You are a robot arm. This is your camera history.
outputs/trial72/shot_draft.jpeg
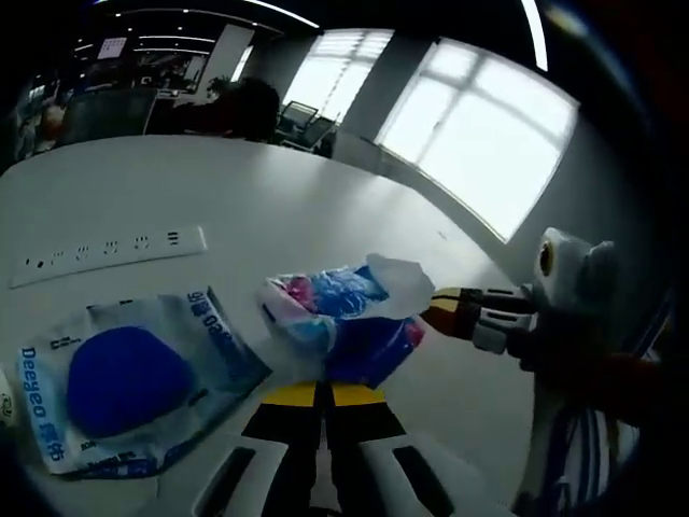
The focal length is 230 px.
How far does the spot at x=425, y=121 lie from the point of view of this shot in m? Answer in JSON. {"result_m": 1.68}
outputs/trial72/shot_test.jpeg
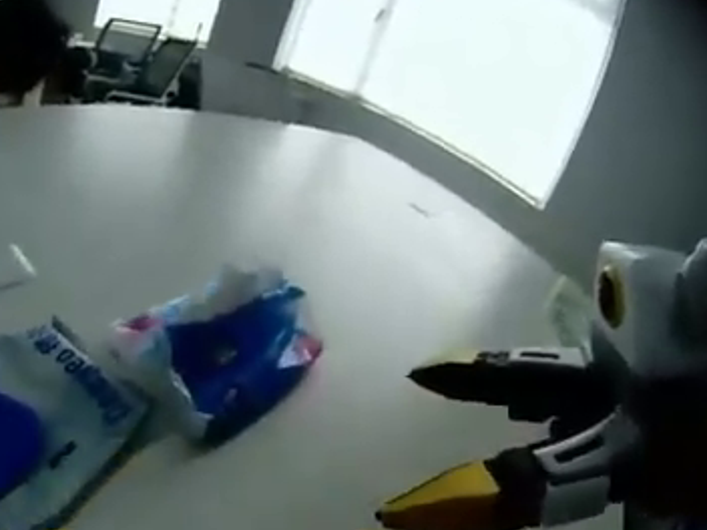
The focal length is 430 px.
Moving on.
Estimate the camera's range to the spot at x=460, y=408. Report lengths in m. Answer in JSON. {"result_m": 0.34}
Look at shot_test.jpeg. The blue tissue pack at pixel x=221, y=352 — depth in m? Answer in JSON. {"result_m": 0.25}
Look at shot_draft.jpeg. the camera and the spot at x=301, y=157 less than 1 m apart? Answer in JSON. {"result": true}
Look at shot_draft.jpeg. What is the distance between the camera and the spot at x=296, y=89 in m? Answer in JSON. {"result_m": 2.83}
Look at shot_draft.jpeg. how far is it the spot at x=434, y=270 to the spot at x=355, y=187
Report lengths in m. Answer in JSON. {"result_m": 0.31}
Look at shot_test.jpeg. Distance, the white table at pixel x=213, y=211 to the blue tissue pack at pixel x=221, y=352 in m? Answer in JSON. {"result_m": 0.23}
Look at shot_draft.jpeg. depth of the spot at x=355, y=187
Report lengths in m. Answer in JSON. {"result_m": 0.60}
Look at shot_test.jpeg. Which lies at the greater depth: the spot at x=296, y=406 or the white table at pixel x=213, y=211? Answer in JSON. {"result": "white table at pixel x=213, y=211"}
